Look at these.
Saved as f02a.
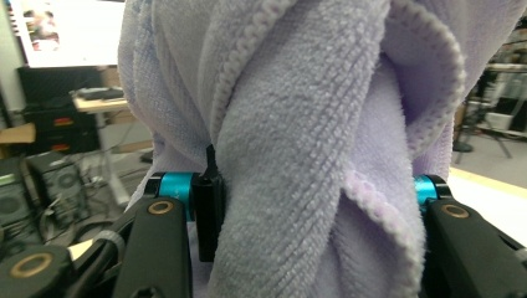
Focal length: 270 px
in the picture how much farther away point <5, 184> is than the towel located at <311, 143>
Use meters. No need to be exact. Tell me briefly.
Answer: Looks like 1.1 m.
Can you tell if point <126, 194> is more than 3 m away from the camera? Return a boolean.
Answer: False
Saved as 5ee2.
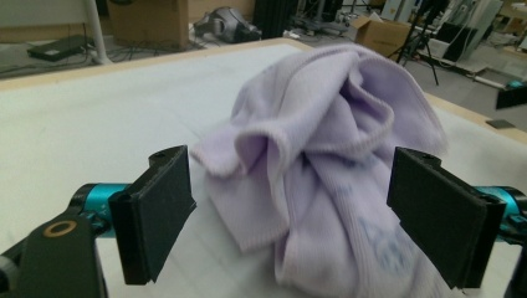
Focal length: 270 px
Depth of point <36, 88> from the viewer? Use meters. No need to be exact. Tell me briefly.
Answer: Estimated at 0.3 m.
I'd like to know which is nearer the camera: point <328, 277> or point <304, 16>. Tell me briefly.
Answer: Pretty sure it's point <328, 277>.
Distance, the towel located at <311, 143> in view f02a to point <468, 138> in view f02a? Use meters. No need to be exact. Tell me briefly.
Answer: About 3.4 m, straight-line.
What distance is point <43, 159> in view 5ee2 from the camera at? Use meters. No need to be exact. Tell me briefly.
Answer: 0.2 m or so.
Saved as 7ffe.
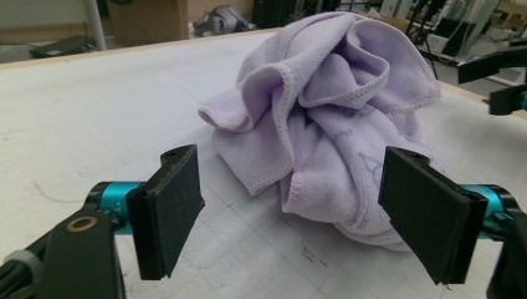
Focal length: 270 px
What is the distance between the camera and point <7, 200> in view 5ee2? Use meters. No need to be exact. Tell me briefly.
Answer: Approximately 0.2 m.
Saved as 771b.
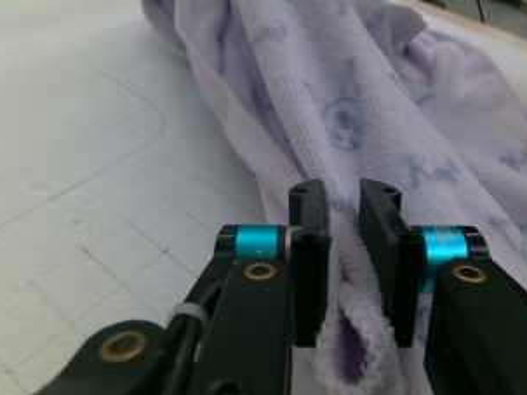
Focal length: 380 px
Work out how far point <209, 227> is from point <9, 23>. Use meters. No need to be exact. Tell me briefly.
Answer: Straight line: 0.2 m.
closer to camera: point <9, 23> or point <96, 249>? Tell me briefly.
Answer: The nearer one is point <96, 249>.
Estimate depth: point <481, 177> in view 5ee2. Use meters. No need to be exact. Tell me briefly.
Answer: Close to 0.3 m.
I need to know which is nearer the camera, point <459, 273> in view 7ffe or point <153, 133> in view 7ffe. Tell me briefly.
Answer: It's point <459, 273> in view 7ffe.
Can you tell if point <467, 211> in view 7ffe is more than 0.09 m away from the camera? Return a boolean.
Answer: False
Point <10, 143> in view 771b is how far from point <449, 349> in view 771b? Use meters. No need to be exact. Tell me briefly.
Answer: Close to 0.2 m.
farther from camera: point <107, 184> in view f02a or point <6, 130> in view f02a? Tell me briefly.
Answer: Point <6, 130> in view f02a is further.
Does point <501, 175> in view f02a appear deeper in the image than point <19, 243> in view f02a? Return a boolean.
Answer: True
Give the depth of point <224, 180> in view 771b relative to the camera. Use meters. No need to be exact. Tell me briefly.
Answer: Roughly 0.2 m from the viewpoint.
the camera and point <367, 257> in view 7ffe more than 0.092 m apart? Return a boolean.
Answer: True
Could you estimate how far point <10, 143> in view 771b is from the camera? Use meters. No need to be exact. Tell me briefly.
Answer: Somewhere near 0.2 m.
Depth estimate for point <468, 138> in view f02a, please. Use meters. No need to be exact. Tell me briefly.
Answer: 2.7 m or so.
